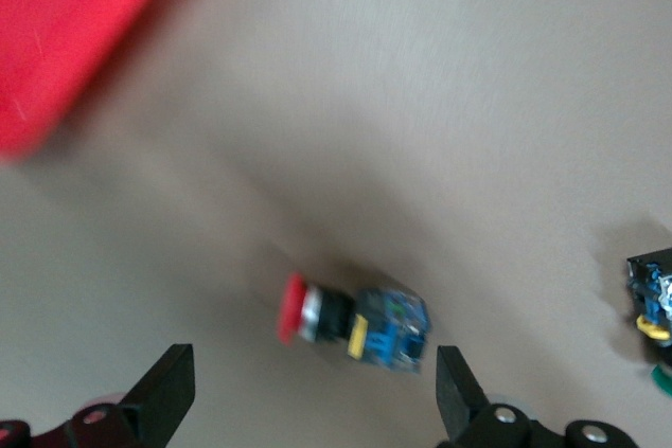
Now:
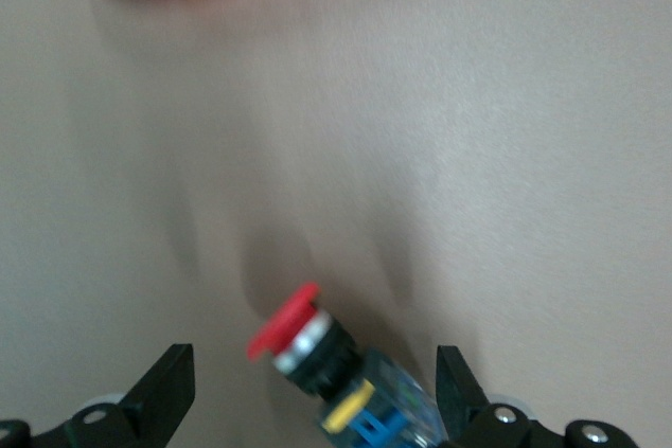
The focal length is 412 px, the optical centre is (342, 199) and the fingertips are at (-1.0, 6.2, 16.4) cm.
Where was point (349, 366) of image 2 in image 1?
[345, 311]
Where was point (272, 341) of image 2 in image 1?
[289, 324]
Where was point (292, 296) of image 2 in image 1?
[284, 288]
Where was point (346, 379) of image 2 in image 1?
[348, 321]
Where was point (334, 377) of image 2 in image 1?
[341, 323]
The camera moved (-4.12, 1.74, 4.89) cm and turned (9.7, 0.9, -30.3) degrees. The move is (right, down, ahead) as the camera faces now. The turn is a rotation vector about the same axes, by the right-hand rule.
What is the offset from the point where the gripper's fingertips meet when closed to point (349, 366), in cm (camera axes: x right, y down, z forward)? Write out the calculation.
In image 1: (345, 311)
Lens distortion: small
Without the rotation = (345, 311) rotated by (-9.7, -0.9, 30.3) degrees = (260, 370)
Shift in x = 260 - 349 = -89 px
Pixels from centre = 260 - 342 = -82 px
Depth = (focal length * move right - pixels from centre * move ahead) / shift = (412 * (-4.12) - (-82) * 4.89) / (-89) = (-1697.44 - (-400.98)) / (-89) = -1296.46 / (-89) = 14.6 cm
Right of the camera = (x - centre x) * depth / focal length = (349 - 342) * 14.6 / 412 = 0.2 cm
Down from the camera = (y - centre y) * depth / focal length = (366 - 199) * 14.6 / 412 = 5.9 cm
Offset = (right, down, depth) - fingertips = (0.2, 5.9, 14.6) - (-1.0, 6.2, 16.4) = (1.2, -0.3, -1.8) cm
Is that point where the fingertips would close? yes
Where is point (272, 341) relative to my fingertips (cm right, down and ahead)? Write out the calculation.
In image 1: (289, 324)
Lens distortion: small
Without the rotation = (289, 324) rotated by (-9.7, -0.9, 30.3) degrees = (201, 352)
Shift in x = 201 - 272 = -71 px
Pixels from centre = 201 - 342 = -141 px
Depth = (focal length * move right - pixels from centre * move ahead) / shift = (412 * (-4.12) - (-141) * 4.89) / (-71) = (-1697.44 - (-689.49)) / (-71) = -1007.95 / (-71) = 14.2 cm
Right of the camera = (x - centre x) * depth / focal length = (272 - 342) * 14.2 / 412 = -2.4 cm
Down from the camera = (y - centre y) * depth / focal length = (341 - 199) * 14.2 / 412 = 4.9 cm
Offset = (right, down, depth) - fingertips = (-2.4, 4.9, 14.2) - (-1.0, 6.2, 16.4) = (-1.4, -1.3, -2.2) cm
Is that point where the fingertips would close? maybe
